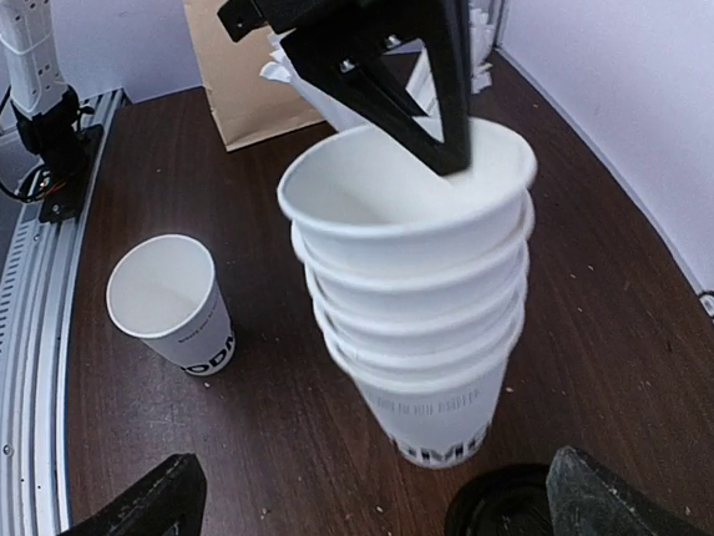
1. Compute the depth of pixel <329, 464> in camera coordinates.
Around 12.4 in.
2. Depth-wise, how much farther is pixel <532, 444> than pixel <389, 306>?
Pixel <532, 444> sits 7.4 in further back.
3. What distance is pixel <239, 382> from the camera at?
The camera is 14.0 in from pixel <239, 382>.
4. Does pixel <173, 223> lie beyond 10 in of the camera? (Y/N)
Y
5. Could you check which is nearer to the camera, pixel <570, 440> or pixel <72, 210>?
Going with pixel <570, 440>.
